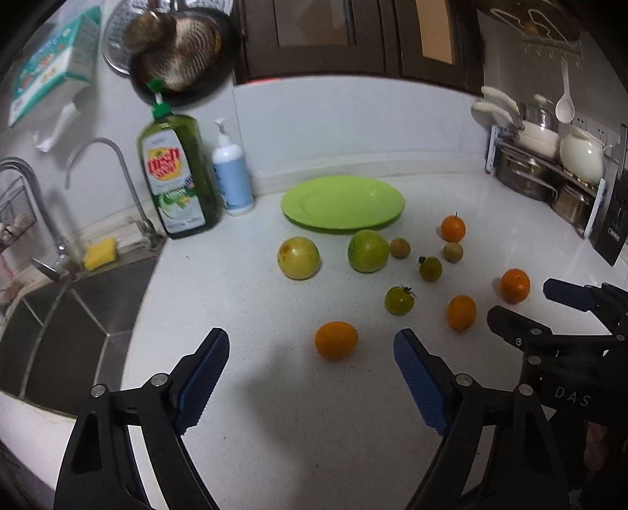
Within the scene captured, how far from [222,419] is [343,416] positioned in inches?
3.96

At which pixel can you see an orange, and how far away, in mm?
(336, 339), 192 mm

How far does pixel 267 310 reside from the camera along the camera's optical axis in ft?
0.846

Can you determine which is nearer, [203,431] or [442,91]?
[203,431]

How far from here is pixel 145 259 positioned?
0.404 metres

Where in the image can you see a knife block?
(612,220)

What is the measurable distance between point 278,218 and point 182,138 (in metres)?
0.220

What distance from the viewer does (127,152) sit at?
366 millimetres

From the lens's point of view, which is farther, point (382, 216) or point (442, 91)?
point (442, 91)

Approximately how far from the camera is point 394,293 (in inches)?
8.98

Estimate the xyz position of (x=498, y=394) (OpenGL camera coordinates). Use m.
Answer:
(0.068, -0.046, -0.058)

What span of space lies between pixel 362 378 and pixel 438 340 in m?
0.087

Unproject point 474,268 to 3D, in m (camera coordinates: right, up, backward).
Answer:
(0.224, -0.002, -0.276)

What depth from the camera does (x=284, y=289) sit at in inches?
11.09

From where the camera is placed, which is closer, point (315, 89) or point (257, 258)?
point (257, 258)

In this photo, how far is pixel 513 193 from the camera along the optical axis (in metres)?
0.477

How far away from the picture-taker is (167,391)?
6.5 cm

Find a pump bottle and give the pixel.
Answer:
(232,175)

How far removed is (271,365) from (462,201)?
488mm

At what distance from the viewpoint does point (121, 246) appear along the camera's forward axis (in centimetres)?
43.2

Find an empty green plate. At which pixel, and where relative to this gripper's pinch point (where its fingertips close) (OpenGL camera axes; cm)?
[342,203], offset (5.8, 15.3, -30.5)

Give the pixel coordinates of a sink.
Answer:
(59,325)
